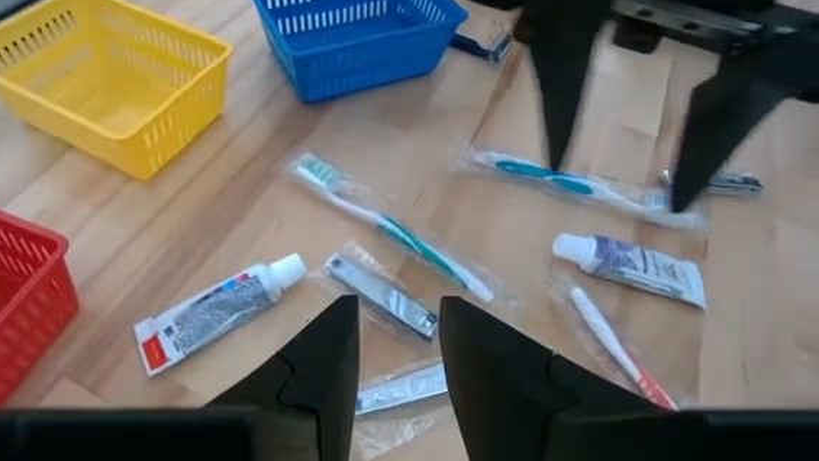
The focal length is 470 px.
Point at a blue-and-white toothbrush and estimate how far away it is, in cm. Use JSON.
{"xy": [315, 171], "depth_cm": 34.6}
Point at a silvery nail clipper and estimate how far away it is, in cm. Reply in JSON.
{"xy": [415, 387], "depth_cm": 25.4}
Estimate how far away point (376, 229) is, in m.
0.321
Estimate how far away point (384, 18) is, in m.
0.459
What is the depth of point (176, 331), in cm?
26.2
